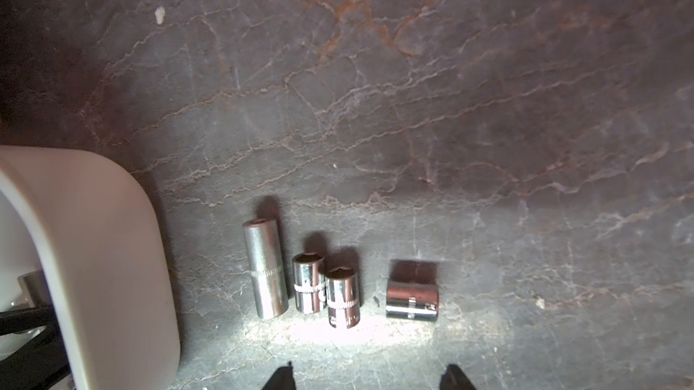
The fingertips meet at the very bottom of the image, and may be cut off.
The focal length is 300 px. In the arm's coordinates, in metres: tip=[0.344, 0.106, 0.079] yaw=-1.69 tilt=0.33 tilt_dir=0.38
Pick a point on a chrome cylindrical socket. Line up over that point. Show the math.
Chrome cylindrical socket: at (260, 229)
Spot straight below the gripper: (383, 307)
Error right in the image ≈ -0.061 m
Error up in the image ≈ 0.034 m
Image right, in the arm's axes = (cos(yaw), sin(yaw)) = (cos(-1.69), sin(-1.69)) = (-0.119, -0.993)
Image up, in the arm's axes = (-sin(yaw), cos(yaw)) = (0.993, -0.119)
Move = error right × image right + error up × image up = -0.061 × (-0.119, -0.993) + 0.034 × (0.993, -0.119) = (0.041, 0.057) m
Target = tip + move = (0.344, 0.106) + (0.041, 0.057) = (0.385, 0.163) m
Distance to move = √(0.041² + 0.057²) = 0.070 m
Lined up to begin with (within 0.02 m)? 0.070 ≥ 0.02, so no
